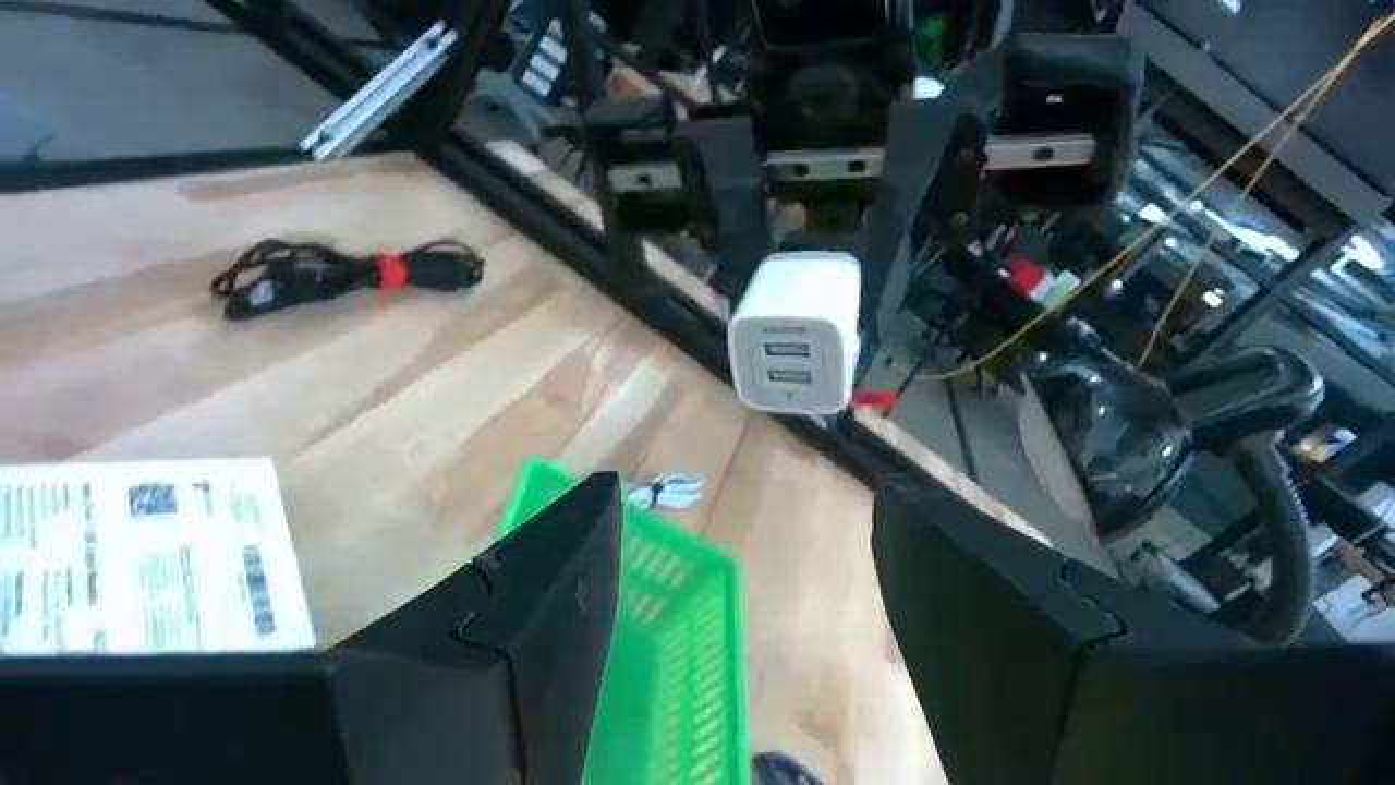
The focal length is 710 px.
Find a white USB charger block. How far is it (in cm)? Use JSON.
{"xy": [792, 328], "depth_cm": 17.8}
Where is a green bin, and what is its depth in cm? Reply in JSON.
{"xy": [670, 740], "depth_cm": 29.0}
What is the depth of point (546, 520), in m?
0.086
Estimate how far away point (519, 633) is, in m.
0.061
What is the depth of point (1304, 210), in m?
3.472
